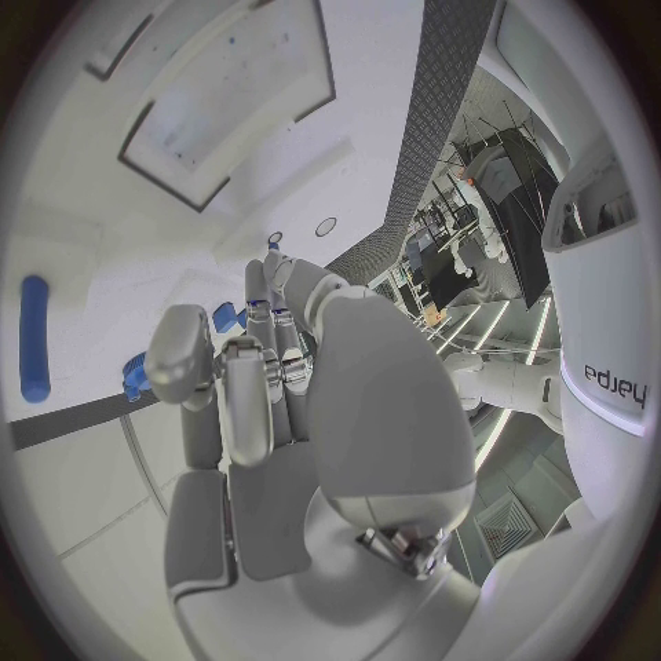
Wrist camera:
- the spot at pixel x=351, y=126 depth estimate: 8.2cm
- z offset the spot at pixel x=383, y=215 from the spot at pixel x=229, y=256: 9.9cm
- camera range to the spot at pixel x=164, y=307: 11.6cm
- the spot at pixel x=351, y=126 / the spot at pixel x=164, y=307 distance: 16.9cm
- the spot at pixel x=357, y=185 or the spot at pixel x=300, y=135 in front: the spot at pixel x=300, y=135
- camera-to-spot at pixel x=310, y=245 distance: 17.7cm
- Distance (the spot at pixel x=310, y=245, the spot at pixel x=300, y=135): 10.4cm
